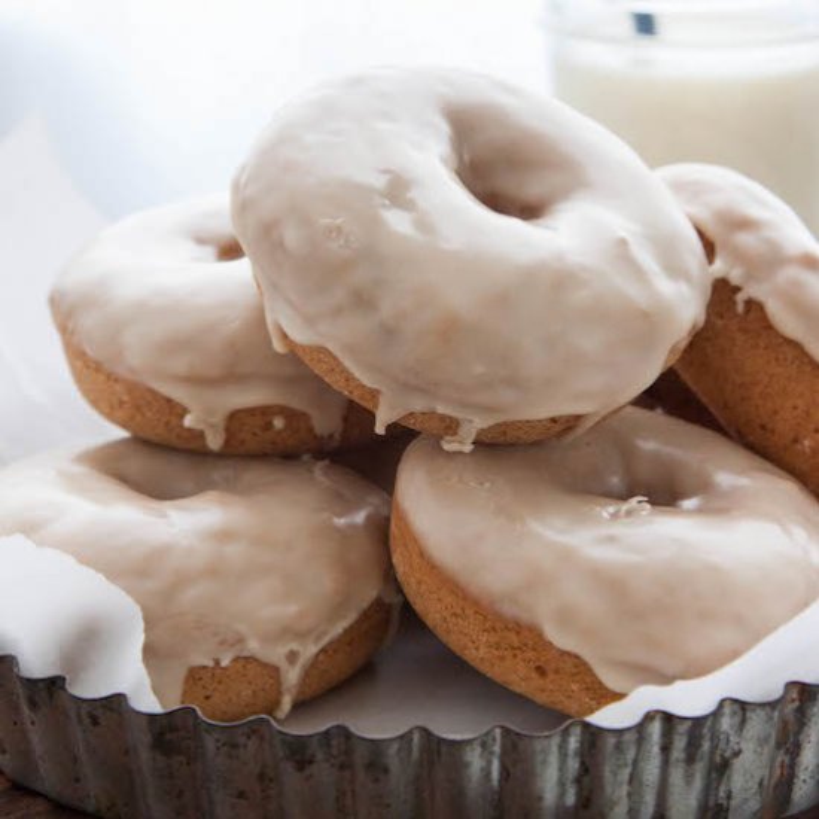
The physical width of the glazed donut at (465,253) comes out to 3.3 in.
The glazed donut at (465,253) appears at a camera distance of 15.2 in.
